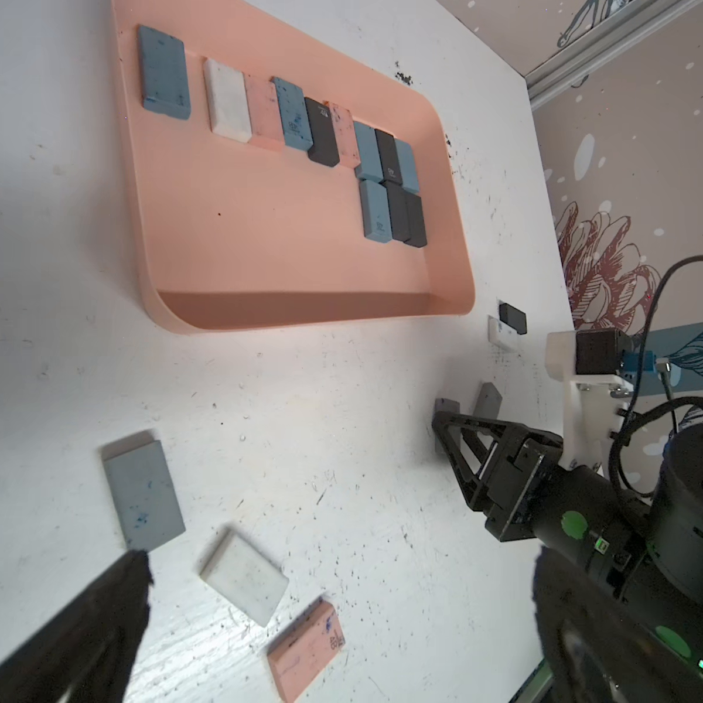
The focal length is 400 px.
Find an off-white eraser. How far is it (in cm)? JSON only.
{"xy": [245, 575], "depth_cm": 20.9}
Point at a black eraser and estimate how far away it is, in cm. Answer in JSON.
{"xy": [511, 318], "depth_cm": 45.1}
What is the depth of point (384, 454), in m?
0.300
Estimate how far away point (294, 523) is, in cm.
24.3
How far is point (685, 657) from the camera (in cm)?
19.5
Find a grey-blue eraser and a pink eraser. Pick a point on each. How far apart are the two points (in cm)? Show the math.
Grey-blue eraser: at (144, 492), depth ≈ 18.5 cm
Pink eraser: at (304, 648), depth ≈ 22.3 cm
Difference across the image ≈ 12.0 cm
Depth difference = 22.3 - 18.5 = 3.8 cm
Distance = √(difference across the image² + depth difference²) = √(12.0² + 3.8²) = 12.6 cm
